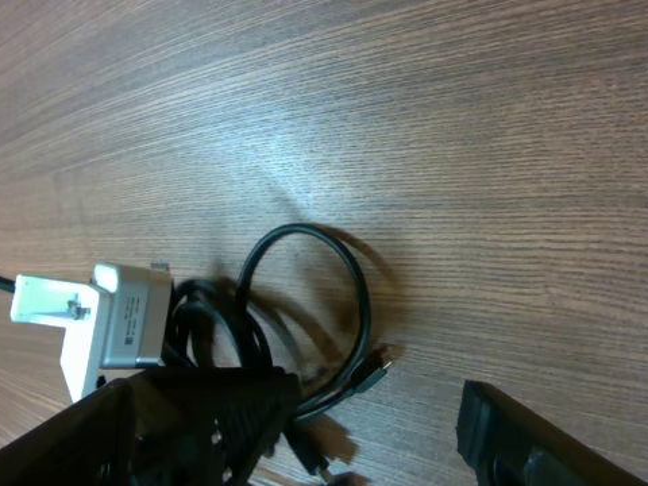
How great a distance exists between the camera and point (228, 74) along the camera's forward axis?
0.277 metres

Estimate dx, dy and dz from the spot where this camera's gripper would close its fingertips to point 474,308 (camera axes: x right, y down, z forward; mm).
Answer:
(78, -3, 123)

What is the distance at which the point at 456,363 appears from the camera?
225 millimetres

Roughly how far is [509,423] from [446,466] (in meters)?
0.185

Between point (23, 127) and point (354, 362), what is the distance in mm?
401

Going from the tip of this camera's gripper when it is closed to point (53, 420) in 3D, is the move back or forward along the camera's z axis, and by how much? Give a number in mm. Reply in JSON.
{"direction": "back", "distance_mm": 25}

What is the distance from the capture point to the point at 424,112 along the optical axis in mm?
218

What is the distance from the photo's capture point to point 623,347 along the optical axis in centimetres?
18.8

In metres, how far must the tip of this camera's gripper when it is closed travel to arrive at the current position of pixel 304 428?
0.204

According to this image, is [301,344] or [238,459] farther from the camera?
[301,344]

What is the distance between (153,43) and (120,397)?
29.7cm

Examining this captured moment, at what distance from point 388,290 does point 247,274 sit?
9.6 cm

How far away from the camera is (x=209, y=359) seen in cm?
31.6

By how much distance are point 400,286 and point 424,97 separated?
0.319ft

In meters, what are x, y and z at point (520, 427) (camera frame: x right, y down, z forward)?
(0.032, 0.030, 0.073)

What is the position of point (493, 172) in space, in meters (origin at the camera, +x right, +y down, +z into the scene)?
(0.078, -0.033, 0.206)

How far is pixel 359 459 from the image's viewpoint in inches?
10.31

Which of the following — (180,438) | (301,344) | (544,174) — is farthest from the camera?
(301,344)

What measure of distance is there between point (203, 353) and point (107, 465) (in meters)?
0.248

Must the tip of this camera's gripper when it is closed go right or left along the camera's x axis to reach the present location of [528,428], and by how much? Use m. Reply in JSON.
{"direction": "right", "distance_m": 0.038}

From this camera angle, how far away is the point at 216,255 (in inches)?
11.90

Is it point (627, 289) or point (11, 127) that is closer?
point (627, 289)

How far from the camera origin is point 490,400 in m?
0.084

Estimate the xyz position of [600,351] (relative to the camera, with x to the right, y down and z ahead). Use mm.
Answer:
(119, 47, 193)

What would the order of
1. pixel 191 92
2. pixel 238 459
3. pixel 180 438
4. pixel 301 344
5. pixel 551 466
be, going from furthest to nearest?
pixel 191 92 > pixel 301 344 > pixel 238 459 > pixel 180 438 > pixel 551 466

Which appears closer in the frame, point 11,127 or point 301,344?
point 301,344

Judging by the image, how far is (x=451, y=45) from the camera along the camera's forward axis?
208 millimetres
